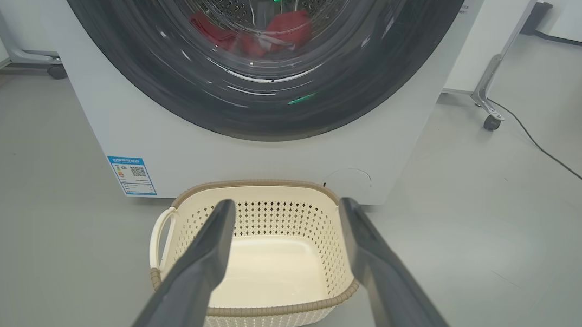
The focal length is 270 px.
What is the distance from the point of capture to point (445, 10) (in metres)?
0.308

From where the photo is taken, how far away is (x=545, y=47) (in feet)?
7.126

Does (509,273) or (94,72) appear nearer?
(94,72)

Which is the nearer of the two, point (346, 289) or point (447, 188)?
point (346, 289)

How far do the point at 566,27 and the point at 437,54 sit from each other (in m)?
2.938

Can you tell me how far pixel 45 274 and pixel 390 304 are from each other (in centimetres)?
57.7

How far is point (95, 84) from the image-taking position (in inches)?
14.66

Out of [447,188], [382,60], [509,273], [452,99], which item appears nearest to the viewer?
[382,60]

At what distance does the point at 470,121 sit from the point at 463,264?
0.696m

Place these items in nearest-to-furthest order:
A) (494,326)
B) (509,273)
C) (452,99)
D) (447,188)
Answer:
(494,326), (509,273), (447,188), (452,99)

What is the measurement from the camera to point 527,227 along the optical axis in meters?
0.631

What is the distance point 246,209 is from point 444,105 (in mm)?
1002

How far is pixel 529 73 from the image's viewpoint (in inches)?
60.84

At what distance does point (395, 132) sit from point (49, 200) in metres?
0.704

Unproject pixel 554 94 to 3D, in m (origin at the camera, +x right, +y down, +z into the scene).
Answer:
(1.357, -0.357, 1.350)

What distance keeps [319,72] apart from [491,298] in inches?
20.40

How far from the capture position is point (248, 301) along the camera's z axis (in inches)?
16.46

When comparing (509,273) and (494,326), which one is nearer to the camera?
(494,326)

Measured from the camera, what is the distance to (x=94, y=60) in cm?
35.1

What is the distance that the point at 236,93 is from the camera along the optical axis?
36.1cm

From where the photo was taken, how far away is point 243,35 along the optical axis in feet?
1.370

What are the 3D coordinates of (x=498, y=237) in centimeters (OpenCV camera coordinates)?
(47.8, 17.0, 59.8)

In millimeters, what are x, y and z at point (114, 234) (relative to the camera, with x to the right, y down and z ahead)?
(-339, 136, 486)
